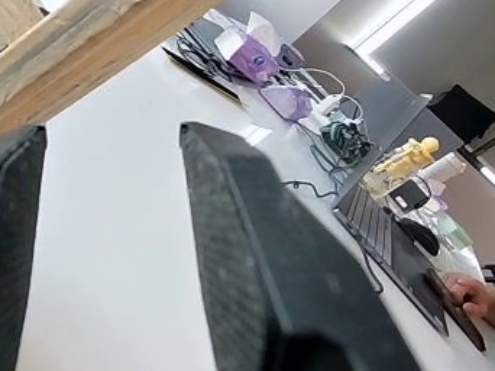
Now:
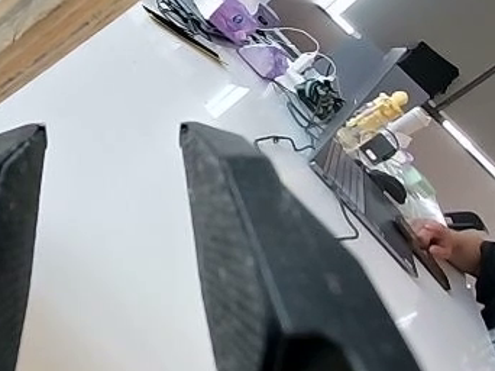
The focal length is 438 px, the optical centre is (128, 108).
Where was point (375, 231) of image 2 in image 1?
[402, 284]
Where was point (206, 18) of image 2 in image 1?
[226, 59]
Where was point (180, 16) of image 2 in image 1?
[200, 57]
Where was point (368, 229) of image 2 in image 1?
[394, 282]
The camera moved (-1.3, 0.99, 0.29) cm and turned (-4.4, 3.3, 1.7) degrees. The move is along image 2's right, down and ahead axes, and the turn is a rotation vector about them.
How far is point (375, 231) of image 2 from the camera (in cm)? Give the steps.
Same point in image 1: (402, 284)
Lens distortion: small
Without the rotation = (402, 284) rotated by (4.4, -3.3, -1.7) degrees = (366, 234)
Parallax in x = 366 - 375 = -9 px, too small to triangulate
Depth by eye ≈ 71.9 cm
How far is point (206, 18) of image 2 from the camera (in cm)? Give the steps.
Same point in image 1: (226, 59)
Lens distortion: small
Without the rotation = (226, 59) rotated by (4.4, -3.3, -1.7) degrees = (199, 23)
Parallax in x = 199 - 206 = -7 px, too small to triangulate
Depth by eye ≈ 92.4 cm
